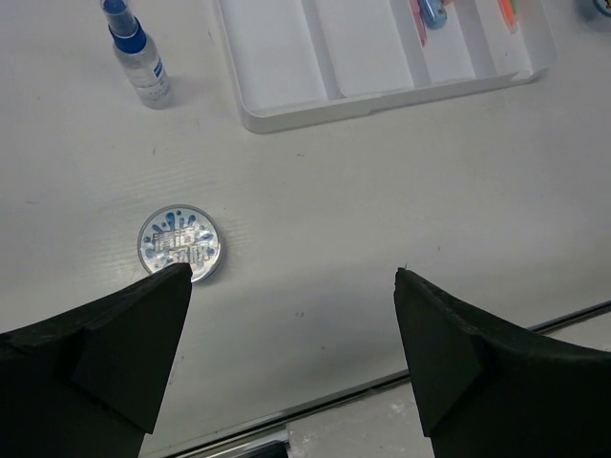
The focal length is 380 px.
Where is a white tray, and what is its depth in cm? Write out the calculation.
Pixel: (312, 61)
Opposite edges: (230, 66), (548, 66)
Size in the image = 548 − 230 = 318 px
True size ≈ 35.7 cm
Distance from the camera = focal length × true size / size in the image = 380 × 35.7 / 318 = 42.7 cm
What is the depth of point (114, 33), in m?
0.26
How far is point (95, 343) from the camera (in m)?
0.08
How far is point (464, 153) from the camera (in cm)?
41.8
